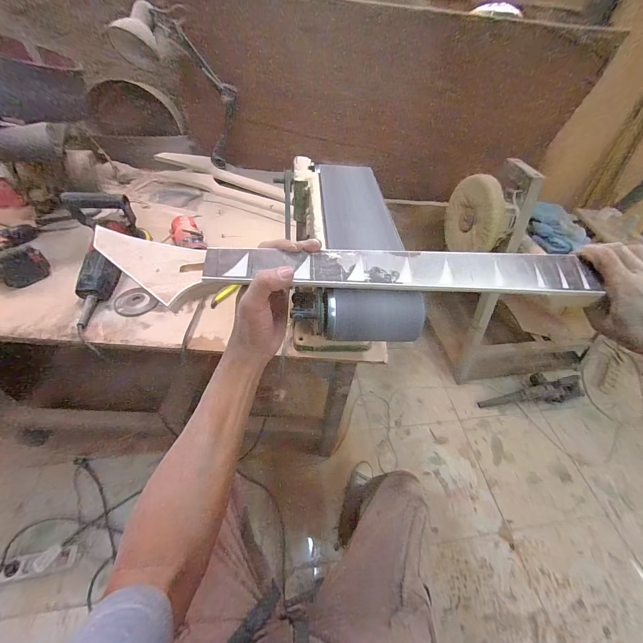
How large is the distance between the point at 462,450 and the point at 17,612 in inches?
57.07

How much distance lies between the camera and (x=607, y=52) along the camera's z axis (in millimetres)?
829

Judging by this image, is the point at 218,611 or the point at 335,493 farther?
the point at 335,493

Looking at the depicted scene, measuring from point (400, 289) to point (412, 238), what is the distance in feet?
3.860

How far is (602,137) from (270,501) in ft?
6.696

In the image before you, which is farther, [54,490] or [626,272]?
[54,490]

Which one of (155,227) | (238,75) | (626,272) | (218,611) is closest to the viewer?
(626,272)

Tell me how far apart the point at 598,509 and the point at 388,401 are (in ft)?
2.647

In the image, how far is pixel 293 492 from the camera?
3.470 ft

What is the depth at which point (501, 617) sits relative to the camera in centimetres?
86.6

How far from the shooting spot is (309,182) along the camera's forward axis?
52.1 cm

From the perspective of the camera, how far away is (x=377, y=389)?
1339mm

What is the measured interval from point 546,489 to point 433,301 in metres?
0.895

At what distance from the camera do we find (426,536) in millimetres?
977

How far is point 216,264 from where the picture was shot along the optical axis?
1.045ft

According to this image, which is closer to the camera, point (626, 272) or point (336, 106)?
point (626, 272)

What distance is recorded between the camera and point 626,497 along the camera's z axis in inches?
42.76

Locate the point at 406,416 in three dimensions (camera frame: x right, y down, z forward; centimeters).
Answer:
(35.7, 40.0, 125.4)

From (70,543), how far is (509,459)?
1509 millimetres

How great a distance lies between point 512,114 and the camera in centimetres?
102.4

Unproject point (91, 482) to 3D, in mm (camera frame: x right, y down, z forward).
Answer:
(-783, 548, 1013)

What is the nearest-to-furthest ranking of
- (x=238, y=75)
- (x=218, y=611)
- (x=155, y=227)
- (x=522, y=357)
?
(x=218, y=611)
(x=155, y=227)
(x=238, y=75)
(x=522, y=357)

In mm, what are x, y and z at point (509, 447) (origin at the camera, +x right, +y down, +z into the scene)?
(763, 509, 1206)
